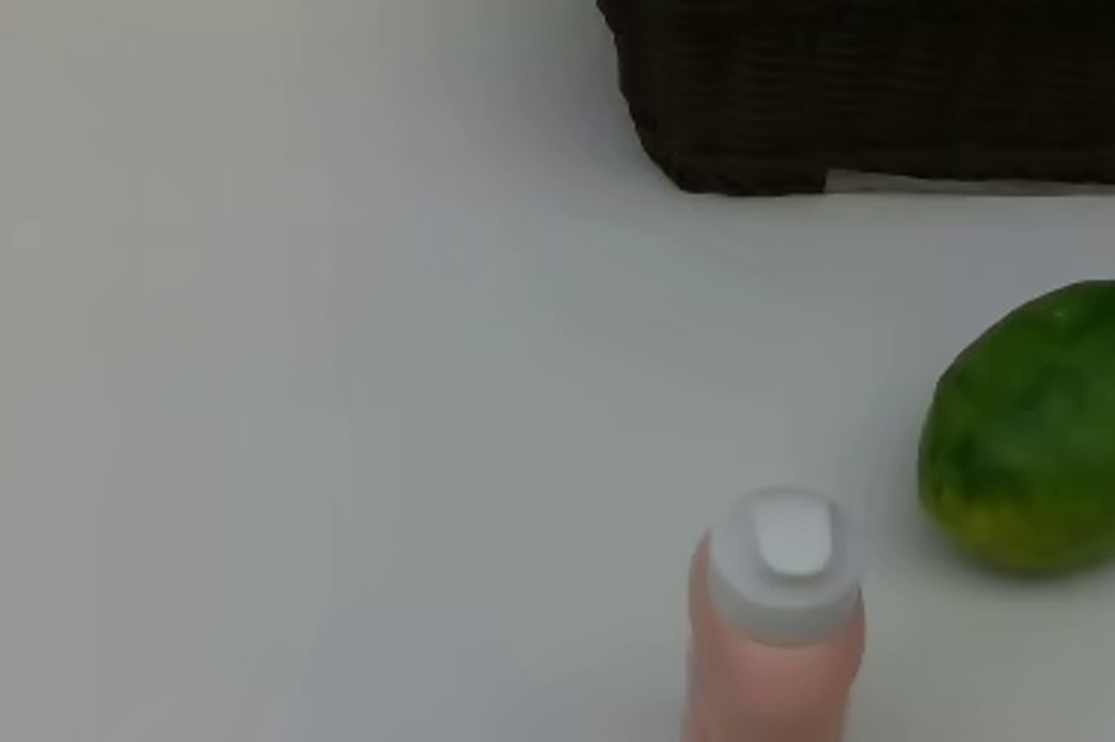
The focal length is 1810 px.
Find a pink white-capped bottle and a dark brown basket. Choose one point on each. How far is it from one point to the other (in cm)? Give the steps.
Pink white-capped bottle: at (770, 704), depth: about 33.0 cm
Dark brown basket: at (1033, 49), depth: about 48.9 cm
Offset across the image: about 18.3 cm
Depth offset = 48.9 - 33.0 = 15.9 cm
Total distance = sqrt(offset across the image^2 + depth offset^2) = sqrt(18.3^2 + 15.9^2) = 24.2 cm
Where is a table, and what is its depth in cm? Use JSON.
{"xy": [171, 436], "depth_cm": 48.5}
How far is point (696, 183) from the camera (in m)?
0.55
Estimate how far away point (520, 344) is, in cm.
50.8
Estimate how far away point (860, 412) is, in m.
0.49
